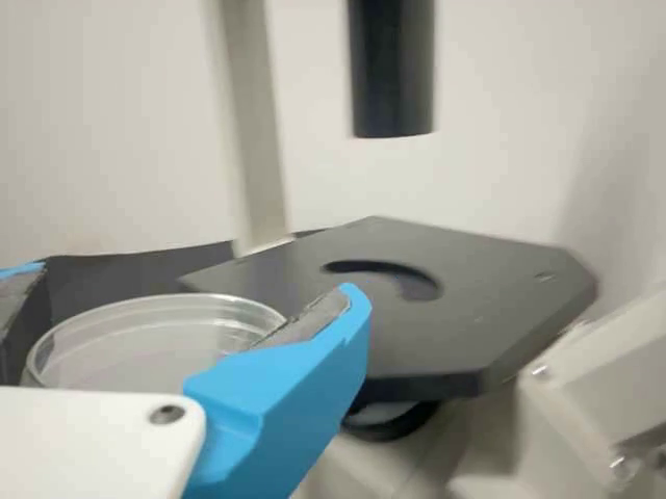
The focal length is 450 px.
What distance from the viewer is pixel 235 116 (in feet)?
1.033

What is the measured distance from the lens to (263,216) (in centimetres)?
34.5

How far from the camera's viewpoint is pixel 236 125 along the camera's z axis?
31.7 centimetres

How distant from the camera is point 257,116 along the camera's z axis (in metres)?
0.323

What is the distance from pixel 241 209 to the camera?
342mm

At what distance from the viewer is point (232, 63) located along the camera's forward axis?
0.992ft
